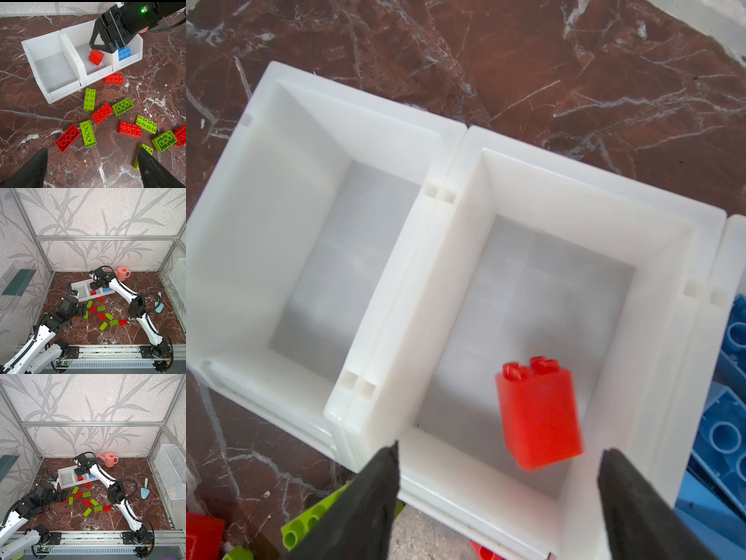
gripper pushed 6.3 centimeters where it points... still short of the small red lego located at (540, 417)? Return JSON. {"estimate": false}
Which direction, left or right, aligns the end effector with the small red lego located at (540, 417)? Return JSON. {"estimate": "right"}
